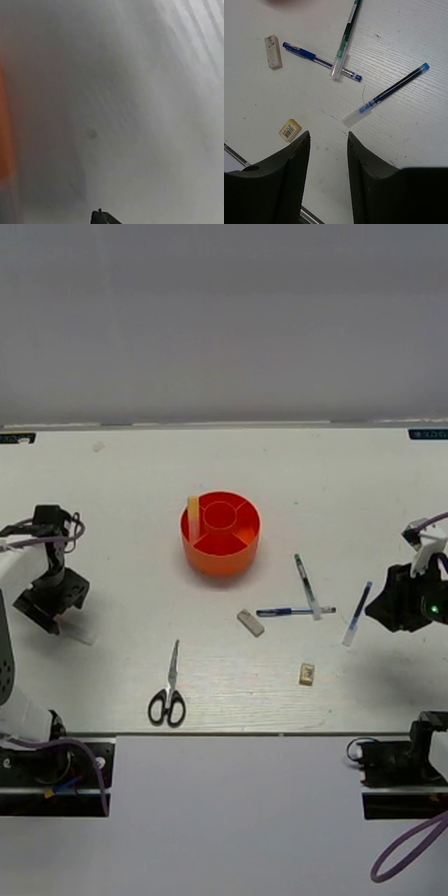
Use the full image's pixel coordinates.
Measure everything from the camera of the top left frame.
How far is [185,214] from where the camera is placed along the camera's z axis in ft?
0.56

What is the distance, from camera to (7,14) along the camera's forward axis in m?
0.13

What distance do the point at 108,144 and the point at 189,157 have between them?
2.9 cm

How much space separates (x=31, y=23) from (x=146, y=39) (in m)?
0.04

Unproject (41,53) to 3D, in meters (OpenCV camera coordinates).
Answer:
(-0.022, -0.018, 0.136)

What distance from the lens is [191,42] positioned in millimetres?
141

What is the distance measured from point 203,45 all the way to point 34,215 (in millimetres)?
85

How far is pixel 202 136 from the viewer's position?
0.16m

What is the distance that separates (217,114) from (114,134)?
34 millimetres

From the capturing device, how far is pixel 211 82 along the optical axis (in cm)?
14.8

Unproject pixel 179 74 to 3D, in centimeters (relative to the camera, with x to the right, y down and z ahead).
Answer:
(2.0, -1.1, 14.5)

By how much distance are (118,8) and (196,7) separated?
0.073 feet

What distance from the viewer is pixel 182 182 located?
0.17m

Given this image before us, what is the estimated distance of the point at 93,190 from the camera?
16.2cm

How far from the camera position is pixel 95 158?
15.6 centimetres

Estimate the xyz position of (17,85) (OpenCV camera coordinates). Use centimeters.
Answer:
(-3.1, -0.9, 14.0)

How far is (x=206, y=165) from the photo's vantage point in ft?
0.53

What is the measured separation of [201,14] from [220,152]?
0.162 ft
